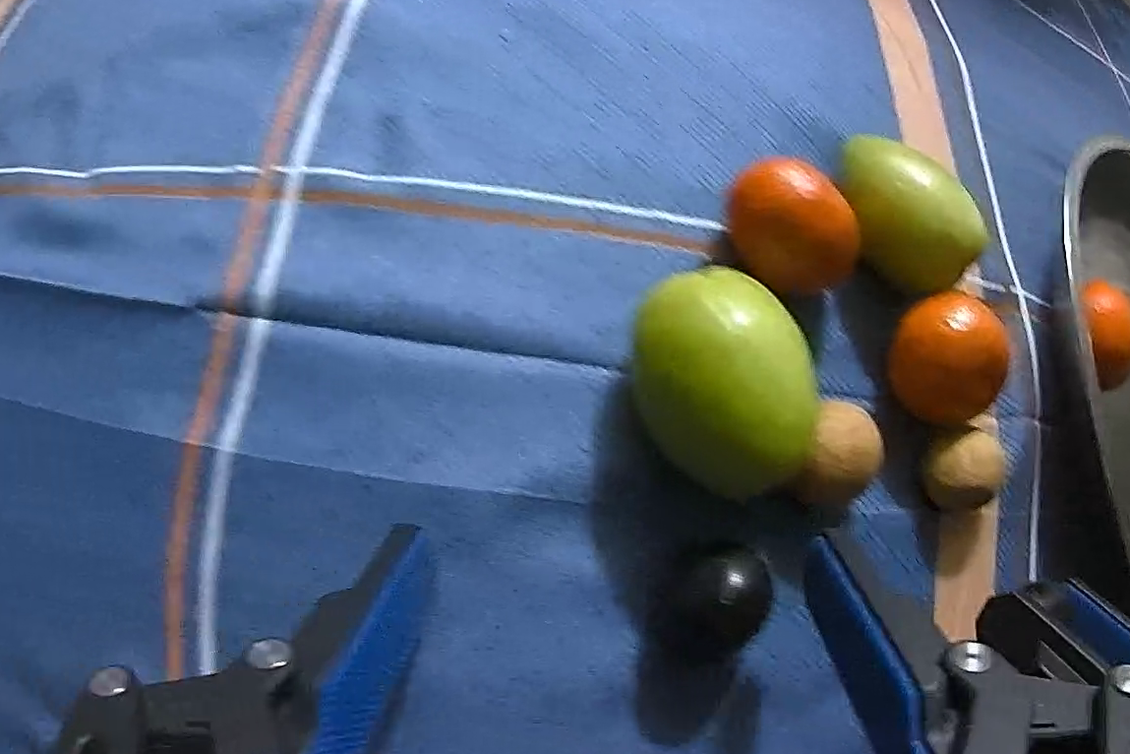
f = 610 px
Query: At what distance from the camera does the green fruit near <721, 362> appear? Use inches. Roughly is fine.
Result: About 5 inches
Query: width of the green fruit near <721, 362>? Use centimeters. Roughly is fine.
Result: About 4 centimeters
